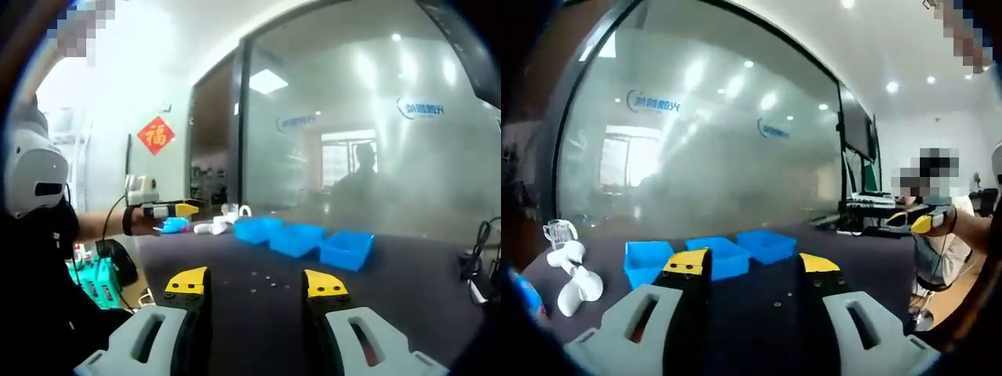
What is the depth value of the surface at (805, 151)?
approximately 108.2 cm
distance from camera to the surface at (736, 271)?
approximately 32.8 cm
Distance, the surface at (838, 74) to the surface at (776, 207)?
approximately 189.9 cm
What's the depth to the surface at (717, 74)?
approximately 67.9 cm
